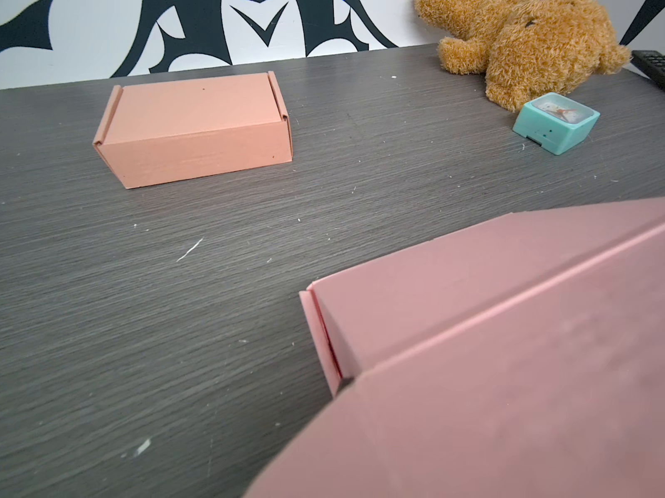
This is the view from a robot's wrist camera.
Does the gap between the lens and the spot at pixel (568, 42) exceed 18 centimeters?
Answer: Yes.
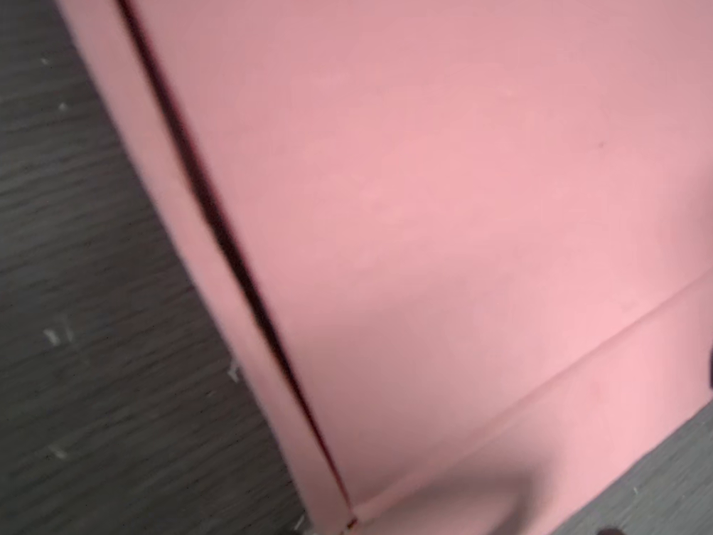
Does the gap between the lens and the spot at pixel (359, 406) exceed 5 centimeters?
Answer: Yes.
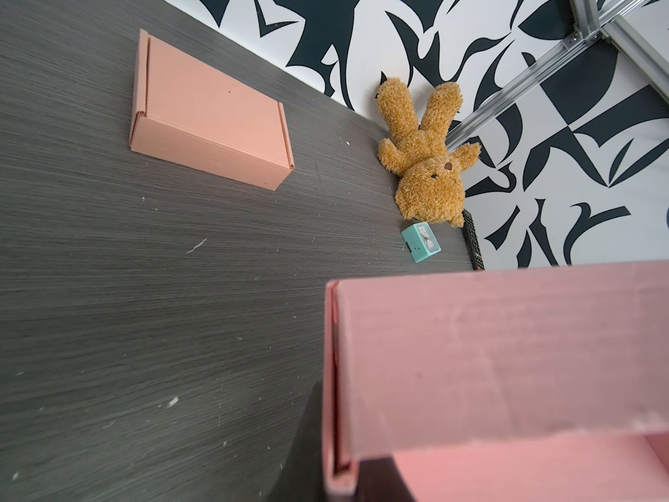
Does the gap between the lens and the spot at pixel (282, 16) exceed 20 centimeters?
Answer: Yes.
